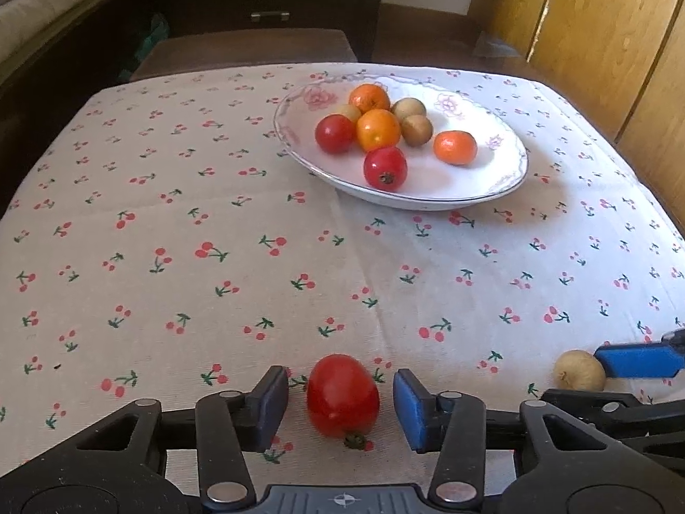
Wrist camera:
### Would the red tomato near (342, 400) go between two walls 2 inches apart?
Yes

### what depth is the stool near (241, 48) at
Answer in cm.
41.8 centimetres

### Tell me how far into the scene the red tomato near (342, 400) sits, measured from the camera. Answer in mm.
136 millimetres

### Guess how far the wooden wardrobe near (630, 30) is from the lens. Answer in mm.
529 millimetres

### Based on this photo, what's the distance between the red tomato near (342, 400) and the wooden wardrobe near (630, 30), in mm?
957 millimetres

